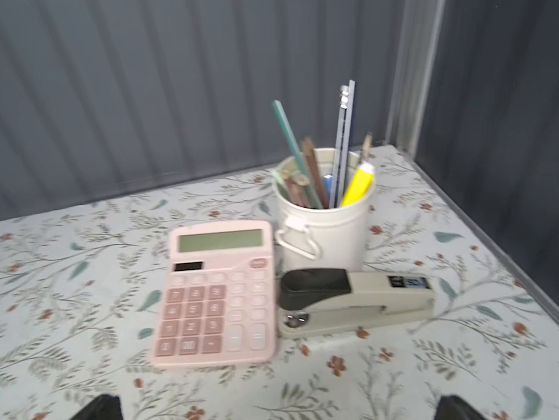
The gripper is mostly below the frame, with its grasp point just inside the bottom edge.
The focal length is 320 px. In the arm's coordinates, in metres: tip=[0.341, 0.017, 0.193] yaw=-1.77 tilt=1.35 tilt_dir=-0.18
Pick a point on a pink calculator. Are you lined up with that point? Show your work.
Pink calculator: pixel (216, 297)
Going straight down, the gripper lands: below the image
Gap right in the image ≈ -0.071 m
Gap up in the image ≈ 0.171 m
Image right, in the arm's axes = (cos(yaw), sin(yaw)) = (cos(-1.77), sin(-1.77)) = (-0.198, -0.980)
Image up, in the arm's axes = (-sin(yaw), cos(yaw)) = (0.980, -0.198)
Move = gap right × image right + gap up × image up = -0.071 × (-0.198, -0.980) + 0.171 × (0.980, -0.198) = (0.182, 0.036) m
Target = tip + move = (0.341, 0.017) + (0.182, 0.036) = (0.523, 0.053) m
Distance to move = √(0.182² + 0.036²) = 0.186 m
Lined up (within 0.02 m)? 0.186 ≥ 0.02, so no
